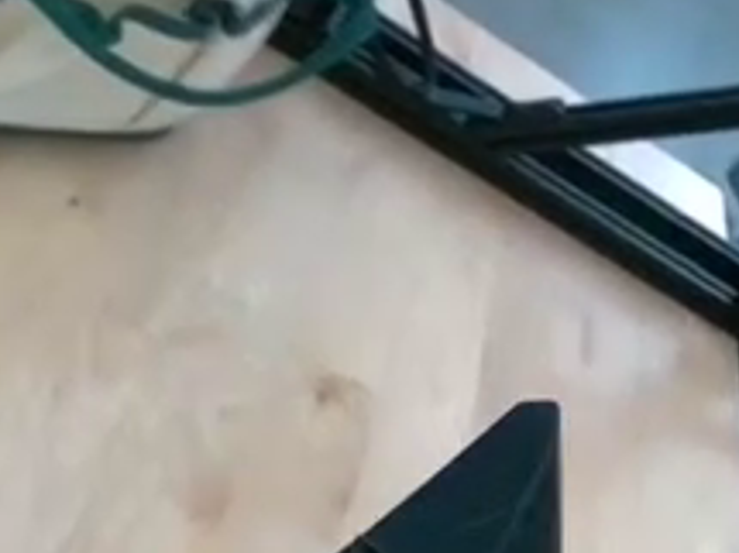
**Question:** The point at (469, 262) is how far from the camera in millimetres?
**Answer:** 611

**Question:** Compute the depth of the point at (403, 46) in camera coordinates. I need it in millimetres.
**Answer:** 681

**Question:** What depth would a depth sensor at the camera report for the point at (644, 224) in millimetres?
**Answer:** 719

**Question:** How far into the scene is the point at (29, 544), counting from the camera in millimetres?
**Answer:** 386

